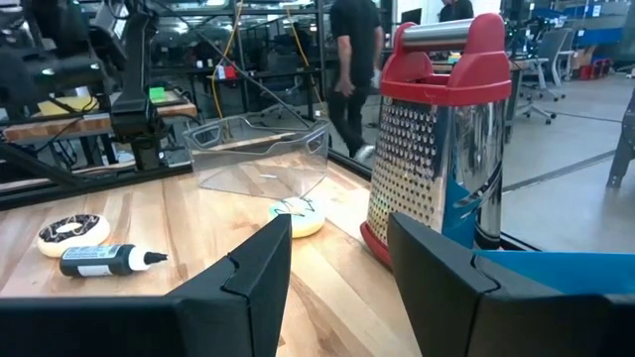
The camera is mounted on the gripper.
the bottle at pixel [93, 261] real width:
3.3cm
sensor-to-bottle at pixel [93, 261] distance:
37.1cm
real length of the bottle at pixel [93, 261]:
12.3cm
